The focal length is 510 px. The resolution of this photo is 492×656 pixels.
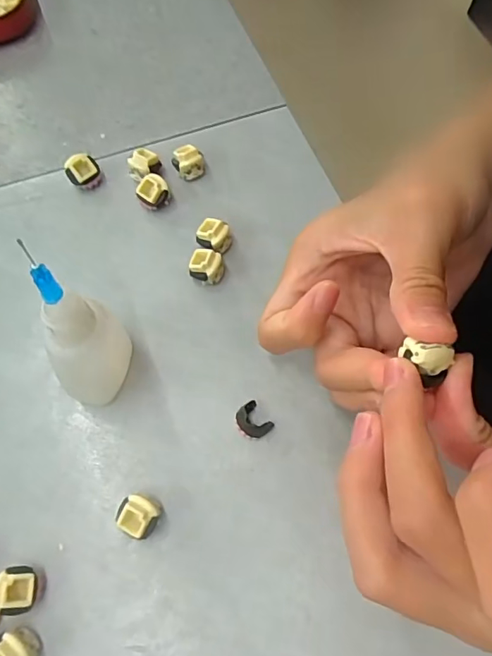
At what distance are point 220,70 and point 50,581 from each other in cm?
28.4

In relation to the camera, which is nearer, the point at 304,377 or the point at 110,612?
the point at 110,612

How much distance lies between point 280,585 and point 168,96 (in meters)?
0.261

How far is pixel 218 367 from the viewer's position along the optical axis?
0.235 metres

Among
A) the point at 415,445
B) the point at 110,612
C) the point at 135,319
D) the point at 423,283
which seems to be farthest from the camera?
the point at 135,319

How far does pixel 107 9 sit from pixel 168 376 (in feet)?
0.812

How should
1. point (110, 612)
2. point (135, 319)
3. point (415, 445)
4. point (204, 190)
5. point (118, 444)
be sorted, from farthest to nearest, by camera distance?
point (204, 190)
point (135, 319)
point (118, 444)
point (110, 612)
point (415, 445)

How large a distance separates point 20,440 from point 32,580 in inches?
2.25

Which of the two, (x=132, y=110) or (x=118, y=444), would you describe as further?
(x=132, y=110)

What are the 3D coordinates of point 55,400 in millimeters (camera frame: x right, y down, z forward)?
(-85, 32, 226)

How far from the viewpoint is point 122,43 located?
1.025ft

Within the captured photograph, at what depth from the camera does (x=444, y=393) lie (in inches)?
6.32

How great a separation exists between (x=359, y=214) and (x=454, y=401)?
86 millimetres

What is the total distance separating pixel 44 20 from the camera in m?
0.315

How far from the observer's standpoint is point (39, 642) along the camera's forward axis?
0.613 feet

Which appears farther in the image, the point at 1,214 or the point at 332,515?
the point at 1,214

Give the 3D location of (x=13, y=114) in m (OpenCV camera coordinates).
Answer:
(-0.133, -0.122, 0.289)

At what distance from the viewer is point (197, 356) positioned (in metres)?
0.237

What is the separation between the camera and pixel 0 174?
0.892ft

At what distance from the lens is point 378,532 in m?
0.140

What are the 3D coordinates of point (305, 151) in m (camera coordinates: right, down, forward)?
(0.033, -0.099, 0.284)

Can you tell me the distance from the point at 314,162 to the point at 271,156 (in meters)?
0.024

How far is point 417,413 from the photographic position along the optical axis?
5.74 inches
